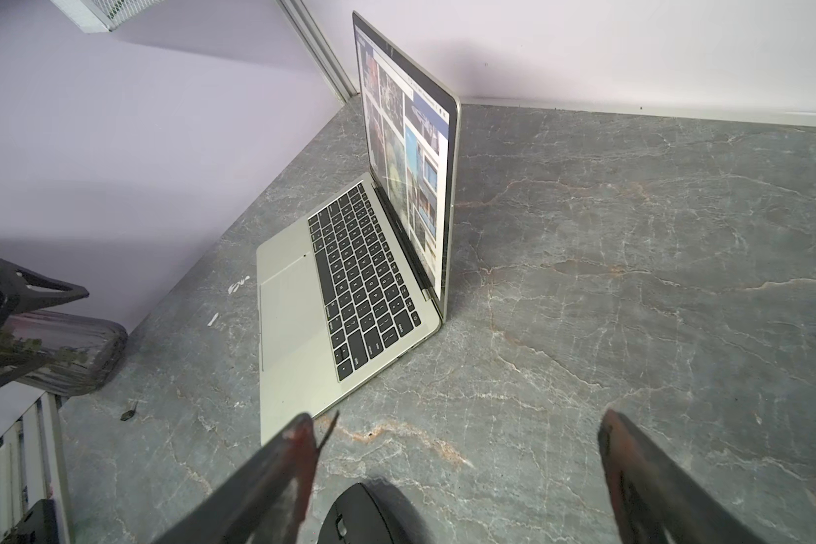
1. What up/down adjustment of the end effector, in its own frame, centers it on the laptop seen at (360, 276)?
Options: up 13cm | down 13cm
down 13cm
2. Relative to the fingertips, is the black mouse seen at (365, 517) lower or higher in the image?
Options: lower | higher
lower
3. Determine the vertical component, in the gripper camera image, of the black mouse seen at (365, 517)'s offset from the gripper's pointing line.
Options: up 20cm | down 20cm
down 20cm
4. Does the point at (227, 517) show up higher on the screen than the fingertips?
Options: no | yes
no
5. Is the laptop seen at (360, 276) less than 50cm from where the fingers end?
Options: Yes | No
Yes
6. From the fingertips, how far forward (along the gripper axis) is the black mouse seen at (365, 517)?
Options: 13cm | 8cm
8cm
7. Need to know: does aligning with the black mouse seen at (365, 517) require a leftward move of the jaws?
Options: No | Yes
Yes
